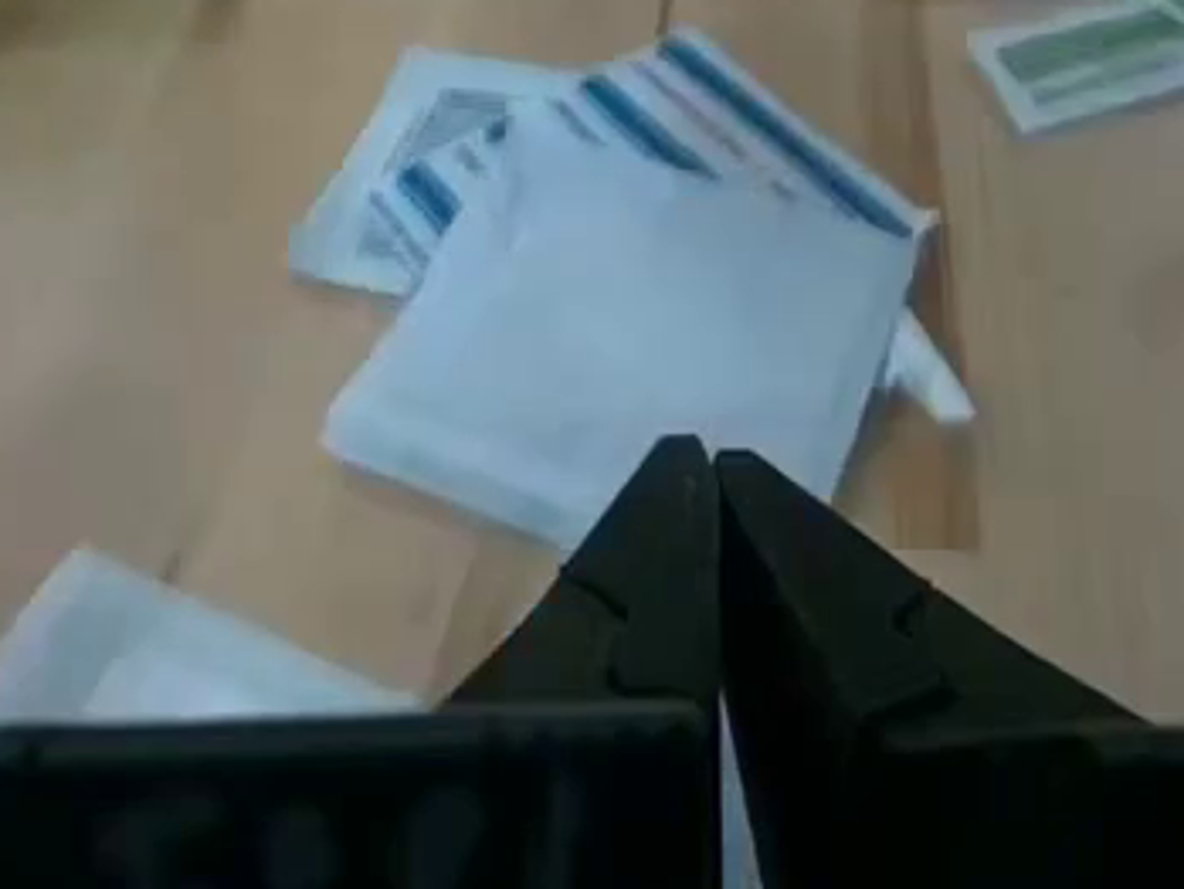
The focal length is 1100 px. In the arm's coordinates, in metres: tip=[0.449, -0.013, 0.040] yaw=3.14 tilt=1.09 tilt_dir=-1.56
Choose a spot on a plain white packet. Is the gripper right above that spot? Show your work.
Plain white packet: pixel (649, 303)
Going straight down, the gripper lands at: (718, 603)
Gap right in the picture ~ -0.007 m
Gap up in the picture ~ 0.042 m
Picture right, in the arm's axes = (cos(yaw), sin(yaw)) = (cos(3.14), sin(3.14)) = (-1.000, 0.002)
Picture up, in the arm's axes = (-sin(yaw), cos(yaw)) = (-0.002, -1.000)
Move = gap right * picture right + gap up * picture up = -0.007 * (-1.000, 0.002) + 0.042 * (-0.002, -1.000) = (0.007, -0.042) m
Goal = tip + move = (0.449, -0.013) + (0.007, -0.042) = (0.456, -0.055) m
Length of the move = sqrt(0.007**2 + (-0.042)**2) = 0.043 m
Lined up (within 0.02 m)? 0.043 >= 0.02, so no
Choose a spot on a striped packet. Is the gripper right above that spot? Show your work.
Striped packet: pixel (1100, 59)
Going straight down, the gripper lands at: (718, 603)
Gap right in the picture ~ 0.067 m
Gap up in the picture ~ 0.089 m
Picture right, in the arm's axes = (cos(yaw), sin(yaw)) = (cos(3.14), sin(3.14)) = (-1.000, 0.002)
Picture up, in the arm's axes = (-sin(yaw), cos(yaw)) = (-0.002, -1.000)
Move = gap right * picture right + gap up * picture up = 0.067 * (-1.000, 0.002) + 0.089 * (-0.002, -1.000) = (-0.067, -0.089) m
Goal = tip + move = (0.449, -0.013) + (-0.067, -0.089) = (0.382, -0.102) m
Length of the move = sqrt((-0.067)**2 + (-0.089)**2) = 0.111 m
Lined up (within 0.02 m)? 0.111 >= 0.02, so no
